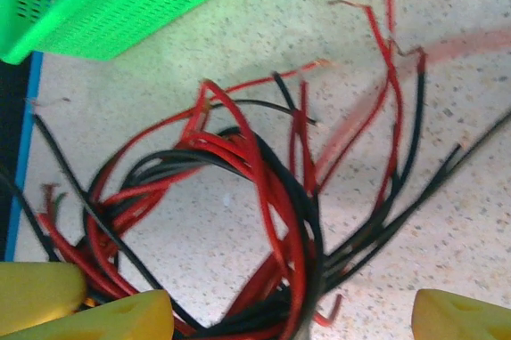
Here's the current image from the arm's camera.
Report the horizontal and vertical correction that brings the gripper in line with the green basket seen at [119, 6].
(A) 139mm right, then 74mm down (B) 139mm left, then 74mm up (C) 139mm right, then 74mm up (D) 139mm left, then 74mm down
(B) 139mm left, then 74mm up
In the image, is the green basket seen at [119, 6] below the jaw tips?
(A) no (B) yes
(A) no
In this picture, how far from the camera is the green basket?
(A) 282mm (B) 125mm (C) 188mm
(A) 282mm
